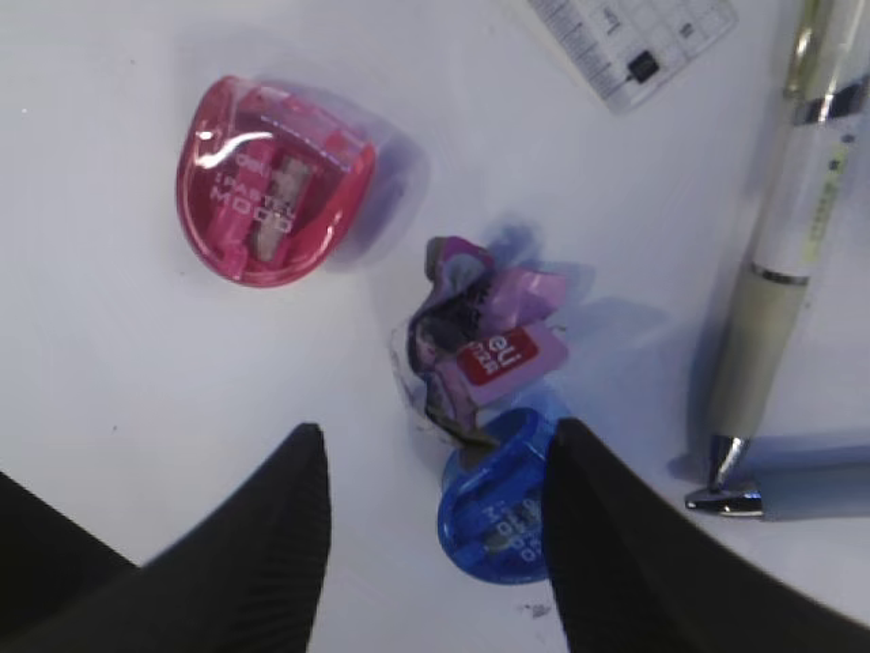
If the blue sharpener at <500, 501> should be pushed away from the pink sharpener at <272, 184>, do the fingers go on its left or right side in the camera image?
left
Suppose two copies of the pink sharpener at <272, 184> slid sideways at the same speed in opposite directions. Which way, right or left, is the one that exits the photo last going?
right
